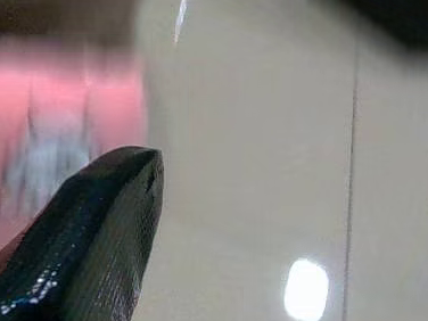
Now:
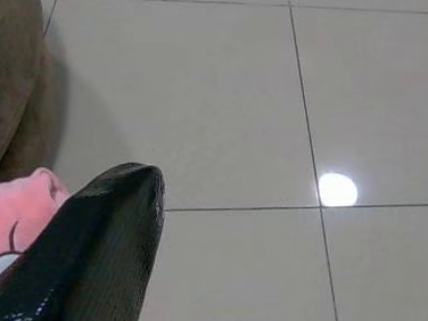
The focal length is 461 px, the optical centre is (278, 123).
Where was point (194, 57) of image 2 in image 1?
[260, 75]
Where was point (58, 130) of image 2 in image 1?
hidden
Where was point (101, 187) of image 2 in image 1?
on the gripper
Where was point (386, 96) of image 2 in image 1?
out of view
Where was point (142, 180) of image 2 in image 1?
on the gripper
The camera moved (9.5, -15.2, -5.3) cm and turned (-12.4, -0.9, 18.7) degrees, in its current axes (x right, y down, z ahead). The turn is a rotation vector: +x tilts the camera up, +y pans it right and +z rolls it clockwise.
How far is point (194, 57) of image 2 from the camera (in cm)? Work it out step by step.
In image 1: (260, 75)
Lens distortion: small
Without the rotation = (260, 75) rotated by (12.4, 0.9, -18.7) degrees = (235, -20)
Disparity in y = -20 - 57 = -77 px
Pixels from centre = -20 - 123 = -143 px
Depth = (focal length * move down - pixels from centre * move ahead) / disparity = (461 * (-15.2) - (-143) * (-5.3)) / (-77) = (-7007.2 - 757.9) / (-77) = -7765.1 / (-77) = 100.8 cm
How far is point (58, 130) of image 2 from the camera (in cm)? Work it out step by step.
In image 1: hidden, so can't triangulate
Depth ~ 86.5 cm
